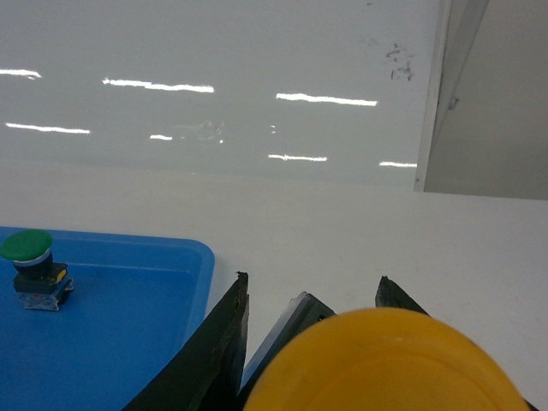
Operator: Checking: how far is the white worktop at (x=360, y=231) from my camera right now? Tell me briefly.
Robot: Estimated at 50.6 centimetres.
Operator: What's the spatial distance between the surface at (x=483, y=18) and the surface at (x=299, y=358)? Tell me briefly.
Robot: Approximately 72.3 centimetres.
Operator: I'd like the distance from the camera to the surface at (x=483, y=18). Answer in a sentence.
Robot: Its depth is about 58.8 centimetres.
Operator: What's nearer the camera in this picture, the surface at (x=299, y=358) or the surface at (x=383, y=61)? Tell me briefly.
Robot: the surface at (x=299, y=358)
Operator: Which sits further from the lens, the surface at (x=142, y=270) or the surface at (x=223, y=379)? Answer in a sentence.
Robot: My answer is the surface at (x=142, y=270).
Operator: please estimate depth for the surface at (x=235, y=156)
Answer in a sentence.
Robot: The depth is 59.9 centimetres.
Operator: How far back from the lens is the surface at (x=503, y=301)? Answer in a sentence.
Robot: The camera is 42.4 centimetres from the surface at (x=503, y=301).
